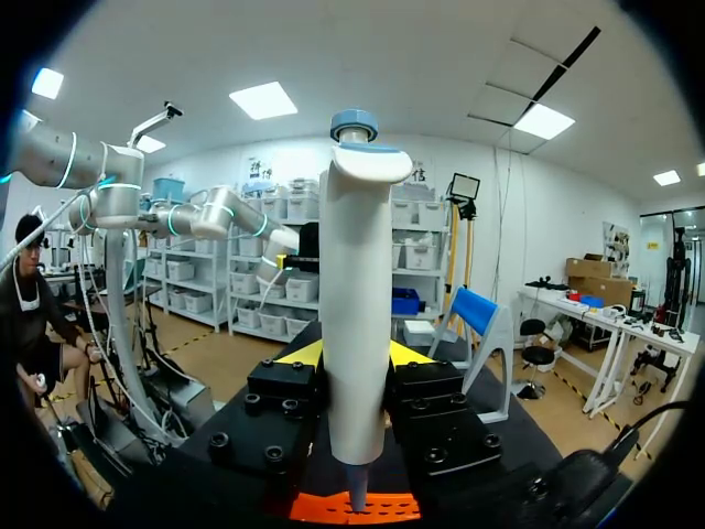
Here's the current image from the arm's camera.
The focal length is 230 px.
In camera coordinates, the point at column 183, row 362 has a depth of 1.54 meters.
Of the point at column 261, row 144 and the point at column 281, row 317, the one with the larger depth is the point at column 261, row 144.
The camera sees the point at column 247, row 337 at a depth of 2.42 meters.
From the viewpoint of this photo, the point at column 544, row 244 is 2.42 meters away.
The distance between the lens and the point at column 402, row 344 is 0.85 meters.
